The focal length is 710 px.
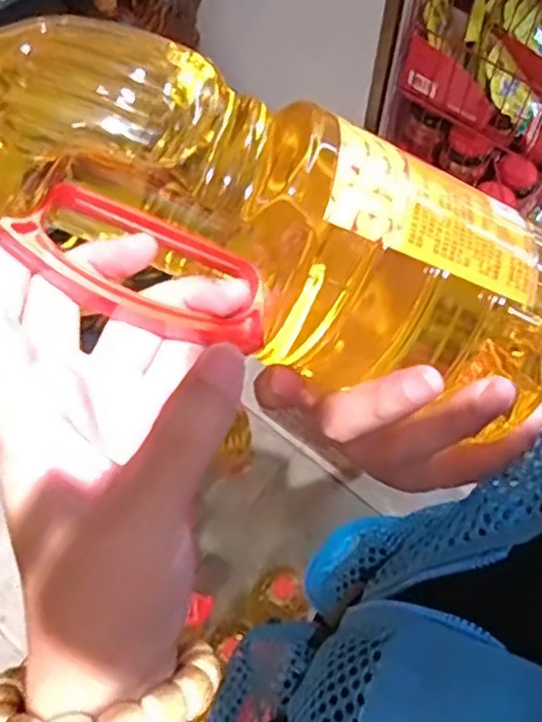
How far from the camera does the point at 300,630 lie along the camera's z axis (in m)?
0.50

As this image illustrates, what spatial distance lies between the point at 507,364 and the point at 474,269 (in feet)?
0.19

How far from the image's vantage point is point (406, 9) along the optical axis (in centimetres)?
100.1

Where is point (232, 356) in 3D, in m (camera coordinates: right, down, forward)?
(-0.011, -0.003, 0.221)

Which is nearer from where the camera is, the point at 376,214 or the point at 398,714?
the point at 376,214

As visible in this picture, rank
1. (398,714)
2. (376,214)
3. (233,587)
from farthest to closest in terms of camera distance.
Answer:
(233,587)
(398,714)
(376,214)

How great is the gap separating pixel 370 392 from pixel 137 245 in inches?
4.02

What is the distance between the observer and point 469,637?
31.0 centimetres

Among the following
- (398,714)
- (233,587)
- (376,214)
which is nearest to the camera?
(376,214)

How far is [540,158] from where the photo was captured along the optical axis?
1.26 meters

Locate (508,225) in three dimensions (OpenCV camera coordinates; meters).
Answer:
(0.100, -0.057, 0.285)

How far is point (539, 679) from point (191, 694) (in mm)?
131

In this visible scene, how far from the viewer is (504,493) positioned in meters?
0.33

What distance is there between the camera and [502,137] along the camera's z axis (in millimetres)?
1084

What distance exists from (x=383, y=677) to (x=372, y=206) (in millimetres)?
208

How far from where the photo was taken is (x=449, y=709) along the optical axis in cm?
30.2

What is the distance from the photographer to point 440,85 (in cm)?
105.7

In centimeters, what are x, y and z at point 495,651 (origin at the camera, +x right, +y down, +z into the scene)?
(9.2, 11.5, 29.9)

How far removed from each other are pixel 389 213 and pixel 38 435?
13.7cm

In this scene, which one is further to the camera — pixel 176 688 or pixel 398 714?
pixel 398 714

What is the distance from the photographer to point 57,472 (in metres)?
0.22

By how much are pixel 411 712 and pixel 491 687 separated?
0.04 metres
